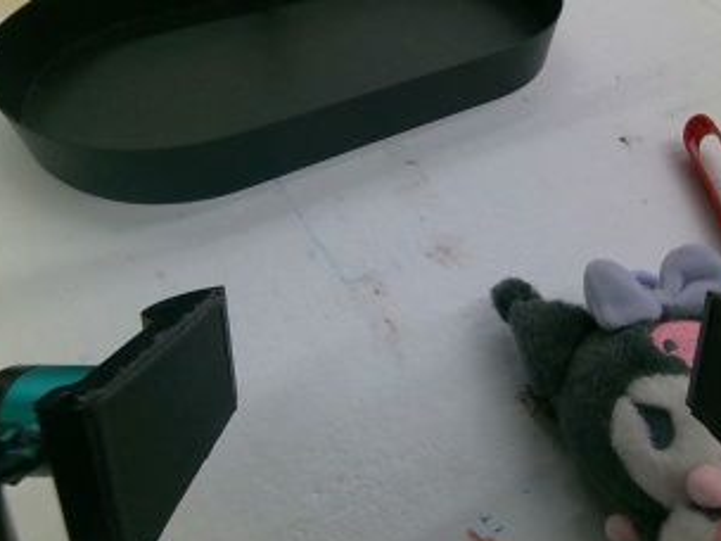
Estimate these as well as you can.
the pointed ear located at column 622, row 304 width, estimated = 17 millimetres
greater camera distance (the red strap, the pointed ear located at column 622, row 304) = The red strap
